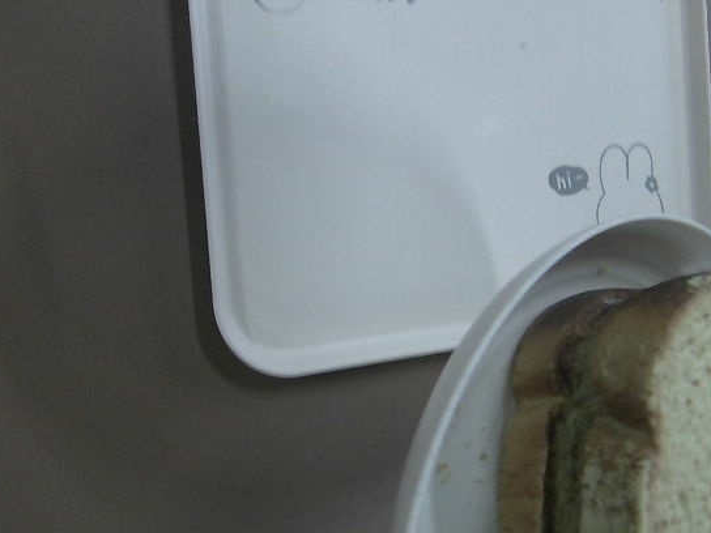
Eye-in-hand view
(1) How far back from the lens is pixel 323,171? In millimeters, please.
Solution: 283 millimeters.
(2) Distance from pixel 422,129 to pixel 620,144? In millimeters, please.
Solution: Just about 132 millimeters.
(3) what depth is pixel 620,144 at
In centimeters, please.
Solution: About 35.7 centimeters.
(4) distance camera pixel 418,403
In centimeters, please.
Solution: 30.7 centimeters from the camera.
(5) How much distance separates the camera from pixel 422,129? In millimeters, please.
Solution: Roughly 304 millimeters.
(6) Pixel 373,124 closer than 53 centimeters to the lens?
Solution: Yes
